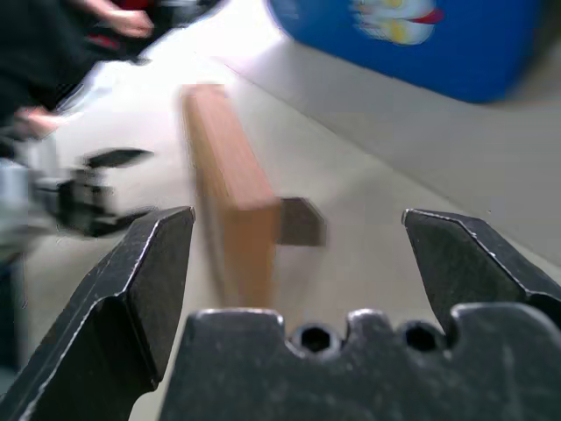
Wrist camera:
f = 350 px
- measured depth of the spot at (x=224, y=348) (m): 0.051
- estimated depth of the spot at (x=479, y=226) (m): 0.073
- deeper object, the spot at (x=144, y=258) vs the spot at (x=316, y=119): spot at (x=316, y=119)
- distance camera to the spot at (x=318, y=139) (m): 0.348
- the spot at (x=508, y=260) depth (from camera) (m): 0.064
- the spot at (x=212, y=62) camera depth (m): 0.558
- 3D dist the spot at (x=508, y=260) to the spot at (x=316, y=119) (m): 0.320
